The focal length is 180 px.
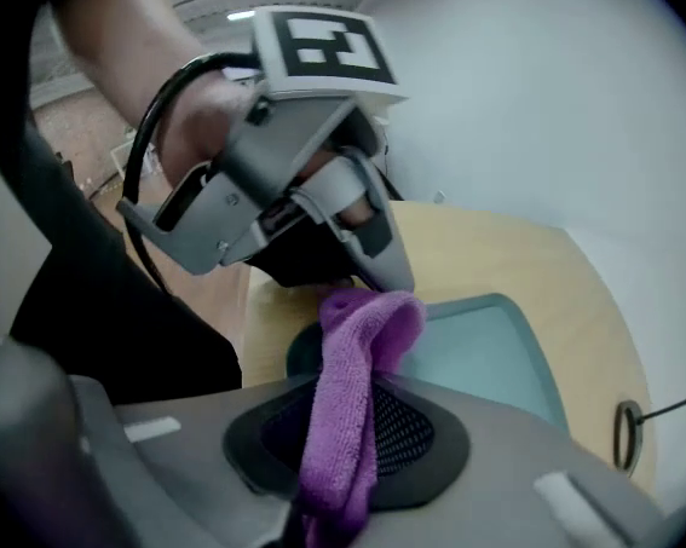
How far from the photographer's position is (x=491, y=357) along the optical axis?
0.12 meters

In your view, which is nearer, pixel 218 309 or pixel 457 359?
pixel 457 359

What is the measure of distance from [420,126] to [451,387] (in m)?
1.68

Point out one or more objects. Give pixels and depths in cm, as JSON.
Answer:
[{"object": "cloth", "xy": [368, 329], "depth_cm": 8.2}]

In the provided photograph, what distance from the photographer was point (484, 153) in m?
0.67

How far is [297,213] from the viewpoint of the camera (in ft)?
0.35

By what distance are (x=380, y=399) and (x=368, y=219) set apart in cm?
9.4

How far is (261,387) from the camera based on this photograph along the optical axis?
59 millimetres

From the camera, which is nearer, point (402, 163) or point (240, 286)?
point (240, 286)

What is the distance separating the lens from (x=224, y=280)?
111.5 centimetres

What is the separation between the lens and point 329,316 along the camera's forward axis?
4.00 inches

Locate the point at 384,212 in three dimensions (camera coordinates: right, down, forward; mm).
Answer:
(24, -37, 104)

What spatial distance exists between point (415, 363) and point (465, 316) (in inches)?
2.74

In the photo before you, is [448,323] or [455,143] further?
[455,143]

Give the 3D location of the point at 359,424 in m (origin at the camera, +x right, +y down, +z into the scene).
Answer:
(0.006, 0.059, 0.058)

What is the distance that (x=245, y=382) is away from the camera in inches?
4.16

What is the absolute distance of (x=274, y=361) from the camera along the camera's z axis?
11.6 cm

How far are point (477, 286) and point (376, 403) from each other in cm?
17.6
